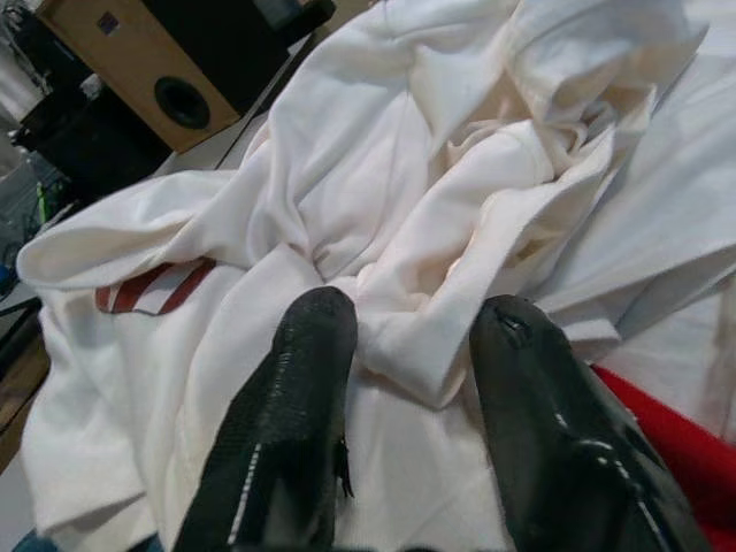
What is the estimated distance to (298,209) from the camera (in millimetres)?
152

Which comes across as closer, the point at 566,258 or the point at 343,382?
the point at 343,382

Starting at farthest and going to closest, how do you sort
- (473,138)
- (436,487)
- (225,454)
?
(473,138)
(436,487)
(225,454)

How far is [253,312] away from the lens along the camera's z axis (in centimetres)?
12.3

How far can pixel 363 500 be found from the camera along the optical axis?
0.302 ft

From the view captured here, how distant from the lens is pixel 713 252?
0.101 metres

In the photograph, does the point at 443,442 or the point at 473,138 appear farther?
the point at 473,138

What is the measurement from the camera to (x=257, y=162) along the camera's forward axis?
14.6 cm

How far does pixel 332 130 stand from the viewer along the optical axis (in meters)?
0.151

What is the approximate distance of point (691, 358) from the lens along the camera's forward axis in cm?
10.0

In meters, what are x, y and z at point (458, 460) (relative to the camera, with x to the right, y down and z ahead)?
(0.016, 0.036, 0.091)

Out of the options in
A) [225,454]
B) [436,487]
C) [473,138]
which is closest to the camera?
[225,454]

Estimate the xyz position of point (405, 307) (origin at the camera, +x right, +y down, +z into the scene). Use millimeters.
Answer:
(8, 8, 111)

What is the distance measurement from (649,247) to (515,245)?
0.034 m

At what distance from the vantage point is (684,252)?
9.9 centimetres

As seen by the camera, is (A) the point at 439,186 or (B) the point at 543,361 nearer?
(B) the point at 543,361

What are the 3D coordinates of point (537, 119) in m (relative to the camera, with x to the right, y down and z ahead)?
(0.041, -0.039, 0.116)

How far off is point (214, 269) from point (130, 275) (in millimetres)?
26

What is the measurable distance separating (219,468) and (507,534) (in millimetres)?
47

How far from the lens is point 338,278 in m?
0.133

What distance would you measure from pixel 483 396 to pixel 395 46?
0.110m

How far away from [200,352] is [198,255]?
0.040 meters
